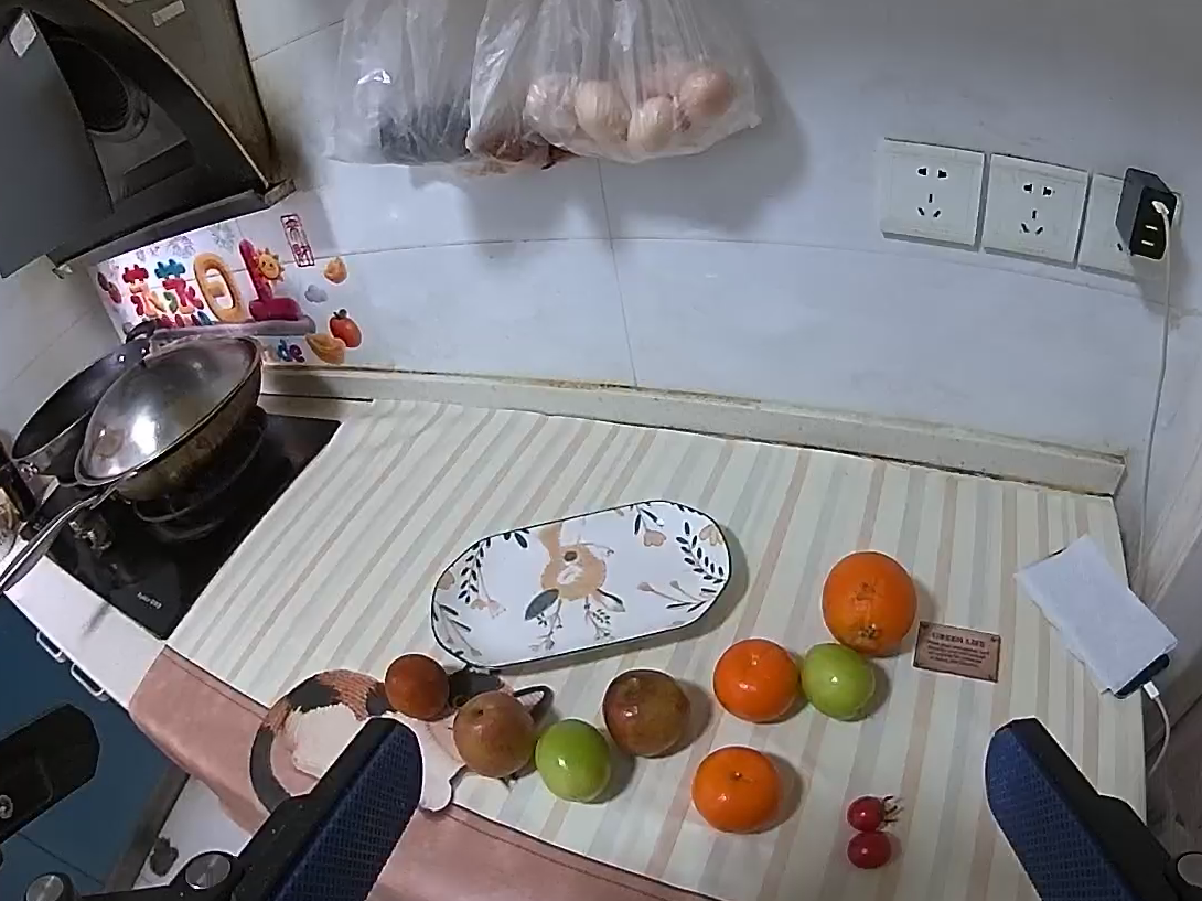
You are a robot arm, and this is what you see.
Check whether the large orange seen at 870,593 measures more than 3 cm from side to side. yes
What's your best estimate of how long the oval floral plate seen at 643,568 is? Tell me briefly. It measures roughly 27.9 cm.
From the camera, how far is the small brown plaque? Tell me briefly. About 55.0 cm.
